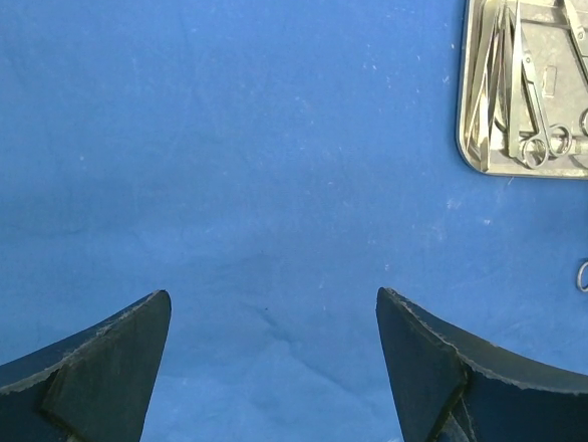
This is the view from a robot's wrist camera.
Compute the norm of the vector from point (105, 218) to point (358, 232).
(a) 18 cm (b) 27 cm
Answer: a
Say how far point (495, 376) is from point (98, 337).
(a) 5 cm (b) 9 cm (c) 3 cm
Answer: b
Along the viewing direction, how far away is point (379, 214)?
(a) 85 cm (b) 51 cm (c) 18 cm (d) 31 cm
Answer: d
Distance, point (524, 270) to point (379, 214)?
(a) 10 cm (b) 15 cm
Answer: b
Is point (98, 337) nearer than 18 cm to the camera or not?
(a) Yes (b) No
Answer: a
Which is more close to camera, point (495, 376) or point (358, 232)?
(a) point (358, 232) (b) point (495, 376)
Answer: b
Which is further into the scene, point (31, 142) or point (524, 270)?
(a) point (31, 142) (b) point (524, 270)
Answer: b
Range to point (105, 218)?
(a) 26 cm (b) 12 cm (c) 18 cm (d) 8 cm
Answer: a
